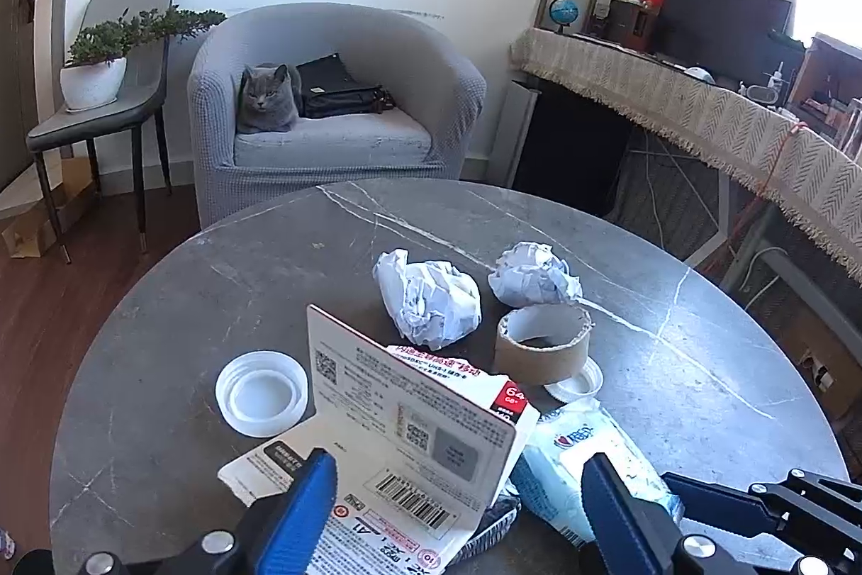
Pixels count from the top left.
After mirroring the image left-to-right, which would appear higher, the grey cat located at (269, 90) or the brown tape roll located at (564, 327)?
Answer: the grey cat
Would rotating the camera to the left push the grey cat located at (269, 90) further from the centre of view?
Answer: no
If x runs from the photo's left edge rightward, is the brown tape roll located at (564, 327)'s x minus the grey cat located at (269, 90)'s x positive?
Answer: yes
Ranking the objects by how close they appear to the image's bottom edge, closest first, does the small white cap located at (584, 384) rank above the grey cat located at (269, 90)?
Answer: yes
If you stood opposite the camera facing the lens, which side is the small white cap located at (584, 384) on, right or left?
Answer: left
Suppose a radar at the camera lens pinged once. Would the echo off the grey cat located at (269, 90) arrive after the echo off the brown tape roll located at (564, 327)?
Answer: yes
